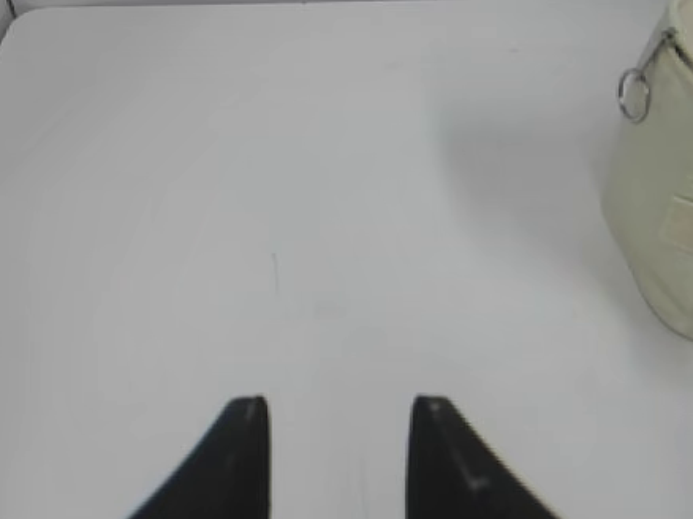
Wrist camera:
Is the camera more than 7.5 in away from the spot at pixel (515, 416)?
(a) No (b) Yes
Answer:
b
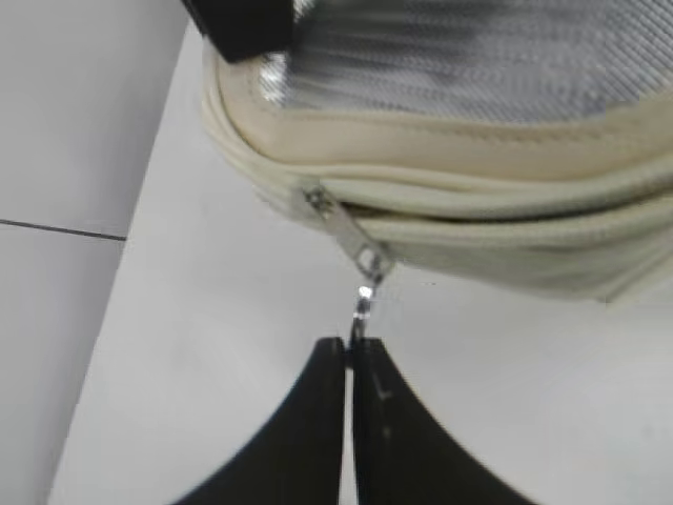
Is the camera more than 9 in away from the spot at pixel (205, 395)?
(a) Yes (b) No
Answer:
a
